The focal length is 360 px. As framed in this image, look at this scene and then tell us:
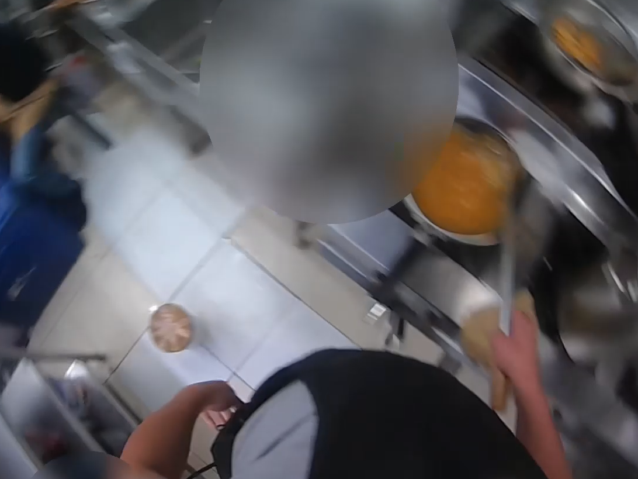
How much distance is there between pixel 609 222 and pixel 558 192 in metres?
0.158

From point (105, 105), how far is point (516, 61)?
6.027ft

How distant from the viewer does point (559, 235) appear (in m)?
0.728

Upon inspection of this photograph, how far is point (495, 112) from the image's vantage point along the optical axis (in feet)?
2.617

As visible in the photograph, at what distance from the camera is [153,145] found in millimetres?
1581

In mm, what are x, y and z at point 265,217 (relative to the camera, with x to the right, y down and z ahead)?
(-224, -93, 1493)

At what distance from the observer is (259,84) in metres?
1.048

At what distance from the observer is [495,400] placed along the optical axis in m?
0.467

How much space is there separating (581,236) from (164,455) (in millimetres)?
943

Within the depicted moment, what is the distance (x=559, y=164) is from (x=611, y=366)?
0.526 metres

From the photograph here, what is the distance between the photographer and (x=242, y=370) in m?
1.312

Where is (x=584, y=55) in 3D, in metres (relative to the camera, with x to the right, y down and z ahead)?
(0.628, -0.442, 0.601)

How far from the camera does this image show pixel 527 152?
78.8cm

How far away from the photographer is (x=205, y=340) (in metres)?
1.344

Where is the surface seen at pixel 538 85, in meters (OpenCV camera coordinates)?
(0.566, -0.400, 0.748)

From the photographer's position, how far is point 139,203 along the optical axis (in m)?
1.573

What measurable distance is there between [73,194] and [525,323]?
1.937 m

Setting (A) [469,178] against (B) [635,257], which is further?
(A) [469,178]

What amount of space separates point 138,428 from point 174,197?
1337 millimetres
